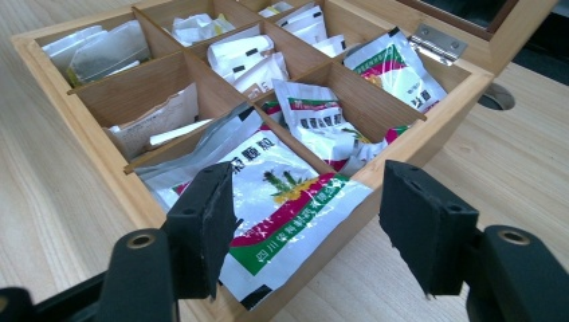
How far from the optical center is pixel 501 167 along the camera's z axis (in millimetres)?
244

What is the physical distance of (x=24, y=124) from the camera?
0.240 m

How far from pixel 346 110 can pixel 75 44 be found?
0.186 meters

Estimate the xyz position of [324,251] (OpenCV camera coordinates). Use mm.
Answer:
(21, 47, 152)

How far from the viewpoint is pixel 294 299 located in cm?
17.1

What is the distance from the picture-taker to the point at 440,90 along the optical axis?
0.213 meters

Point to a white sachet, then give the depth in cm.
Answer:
(282, 201), 12.5 cm

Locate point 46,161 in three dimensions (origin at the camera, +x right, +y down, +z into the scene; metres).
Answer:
(-0.180, 0.001, 0.219)

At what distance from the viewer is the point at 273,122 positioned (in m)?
0.153

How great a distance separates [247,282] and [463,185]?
8.00 inches

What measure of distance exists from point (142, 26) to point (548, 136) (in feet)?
1.199

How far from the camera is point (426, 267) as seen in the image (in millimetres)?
74

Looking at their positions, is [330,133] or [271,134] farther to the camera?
[330,133]

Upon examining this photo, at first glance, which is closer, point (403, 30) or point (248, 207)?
point (248, 207)

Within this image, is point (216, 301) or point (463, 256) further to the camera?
point (216, 301)

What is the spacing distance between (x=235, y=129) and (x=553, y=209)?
247 mm

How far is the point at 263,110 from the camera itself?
164 mm

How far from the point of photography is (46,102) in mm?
256
